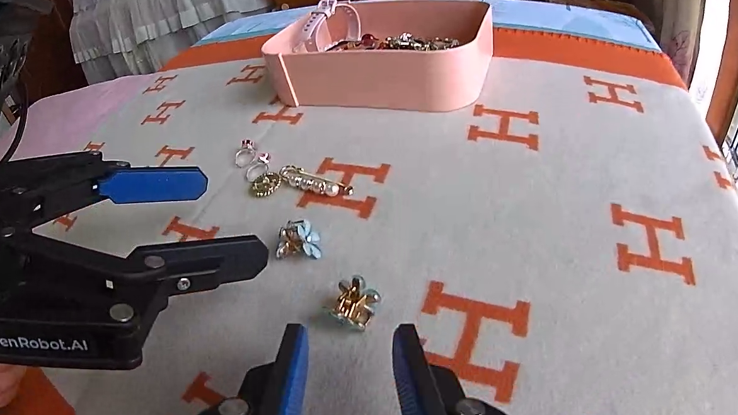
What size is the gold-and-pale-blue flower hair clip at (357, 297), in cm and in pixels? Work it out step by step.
Physical size: about 1.9 cm
Edge pixels: (346, 325), (364, 281)
Size in the image = sqrt((364 - 346)^2 + (325 - 281)^2) = 48 px
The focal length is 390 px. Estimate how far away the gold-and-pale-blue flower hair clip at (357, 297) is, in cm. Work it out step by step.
Depth = focal length * physical size / size in the image = 390 * 1.9 / 48 = 15.4 cm
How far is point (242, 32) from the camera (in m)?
0.516
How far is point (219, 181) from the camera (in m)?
0.255
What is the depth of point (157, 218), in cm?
24.5
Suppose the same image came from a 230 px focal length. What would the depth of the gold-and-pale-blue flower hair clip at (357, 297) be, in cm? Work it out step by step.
Depth = focal length * physical size / size in the image = 230 * 1.9 / 48 = 9.1 cm
